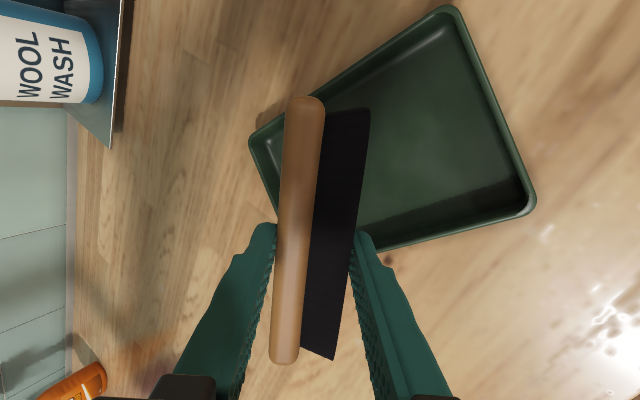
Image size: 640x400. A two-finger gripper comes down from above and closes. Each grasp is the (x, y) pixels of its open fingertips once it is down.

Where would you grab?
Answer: [[470, 117], [523, 93]]

